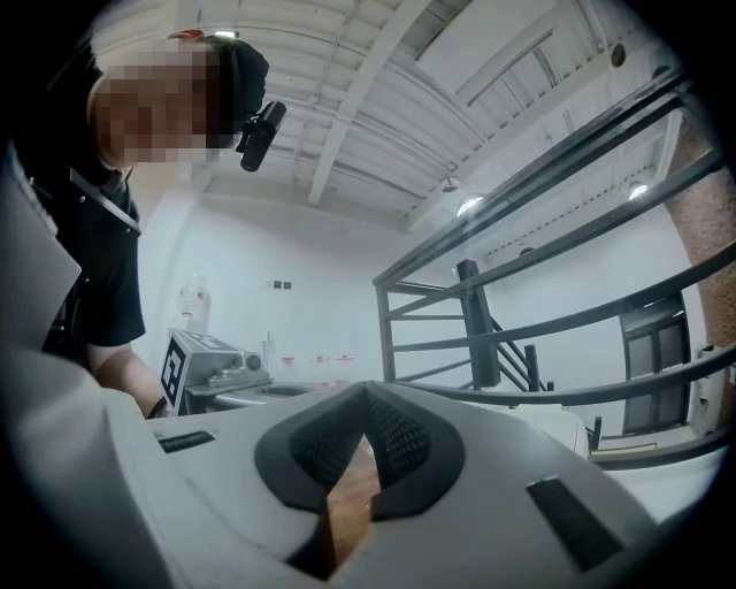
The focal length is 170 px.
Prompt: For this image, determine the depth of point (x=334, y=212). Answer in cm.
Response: Roughly 283.3 centimetres

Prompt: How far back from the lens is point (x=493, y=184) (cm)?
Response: Roughly 259.9 centimetres

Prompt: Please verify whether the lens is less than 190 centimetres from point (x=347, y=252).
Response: No

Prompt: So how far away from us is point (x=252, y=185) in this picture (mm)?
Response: Roughly 2299 millimetres

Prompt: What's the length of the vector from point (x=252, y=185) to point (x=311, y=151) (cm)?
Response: Roughly 114.2 centimetres

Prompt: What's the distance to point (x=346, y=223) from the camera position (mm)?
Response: Roughly 2865 millimetres

